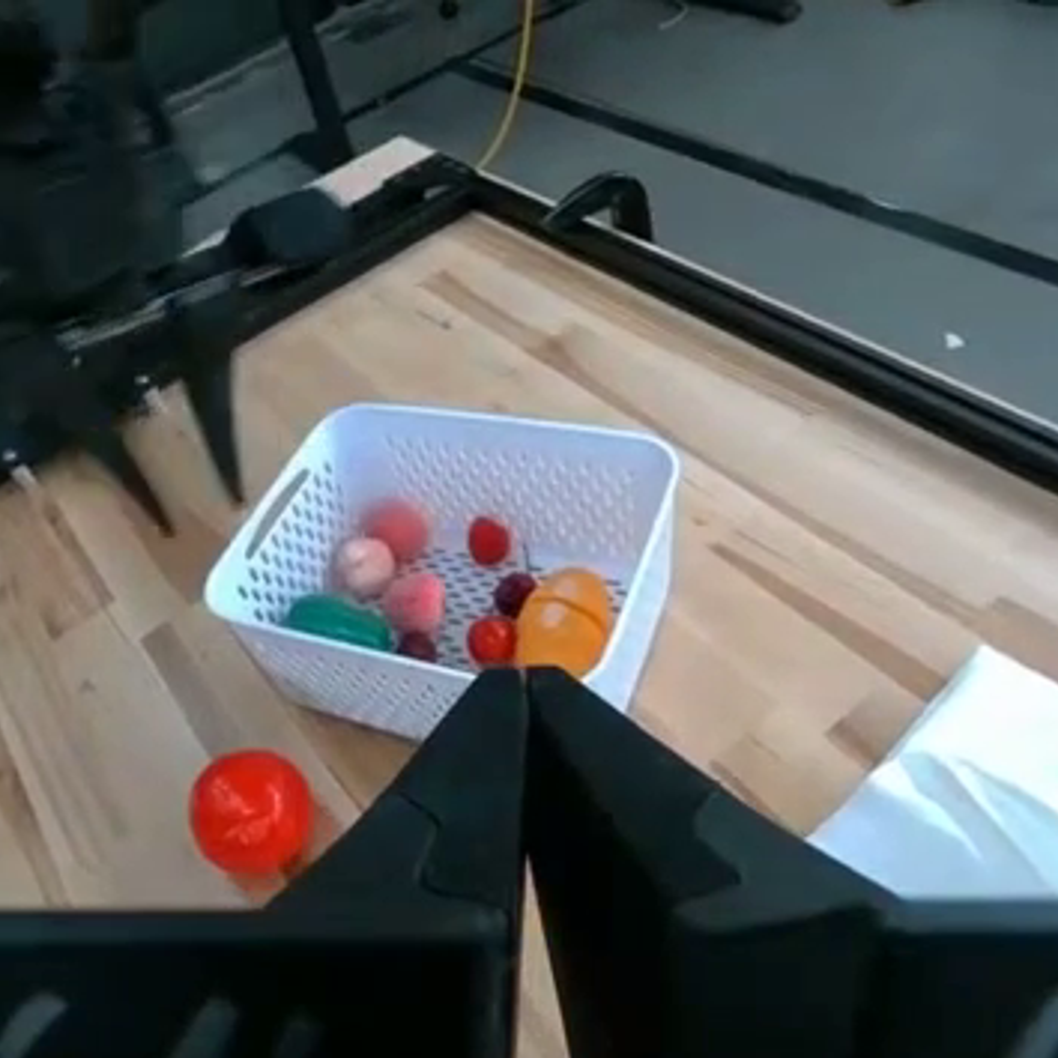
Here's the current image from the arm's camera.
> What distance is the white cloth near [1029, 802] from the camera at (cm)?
34.4 centimetres
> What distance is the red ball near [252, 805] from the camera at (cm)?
42.0 centimetres
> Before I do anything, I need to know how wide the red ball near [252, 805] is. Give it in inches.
2.0 inches
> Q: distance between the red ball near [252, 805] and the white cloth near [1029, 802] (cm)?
30.2 centimetres
